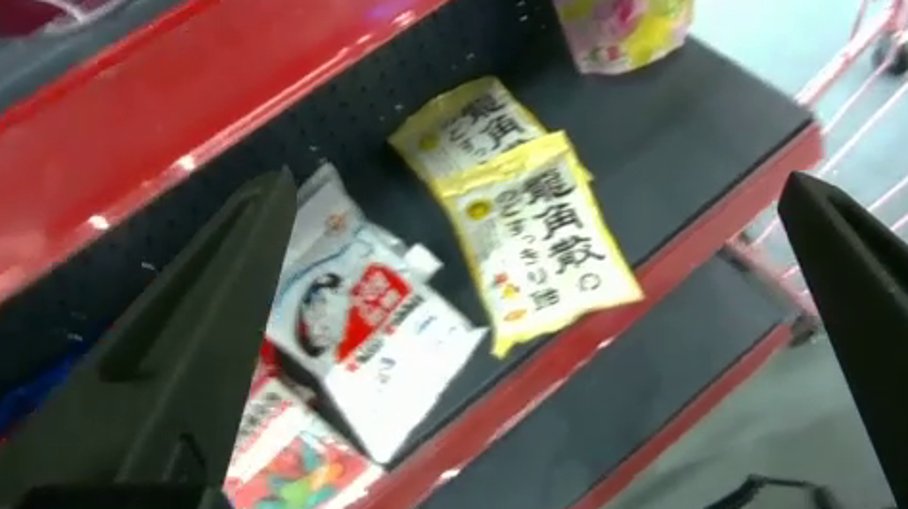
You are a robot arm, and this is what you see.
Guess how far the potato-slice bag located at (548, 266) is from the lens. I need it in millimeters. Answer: 549
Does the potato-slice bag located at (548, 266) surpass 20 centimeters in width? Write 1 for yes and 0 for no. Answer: 0
